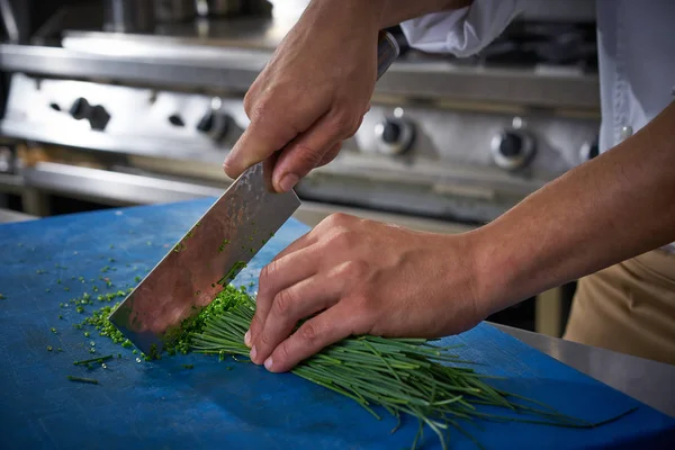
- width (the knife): 4.5 centimeters
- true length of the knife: 28.0 centimeters
